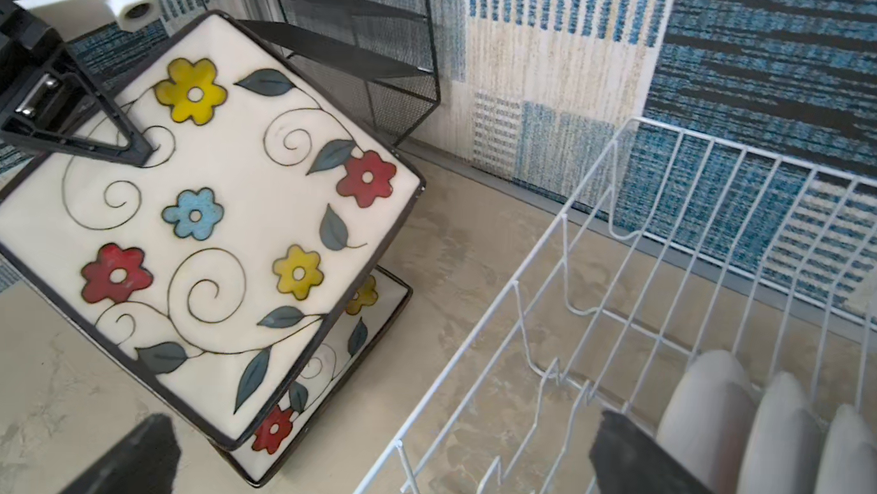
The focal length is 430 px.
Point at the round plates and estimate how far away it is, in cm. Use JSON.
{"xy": [774, 457], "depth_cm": 17.7}
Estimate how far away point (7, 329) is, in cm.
53.9
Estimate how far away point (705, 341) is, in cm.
40.3
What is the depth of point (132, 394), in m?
0.450
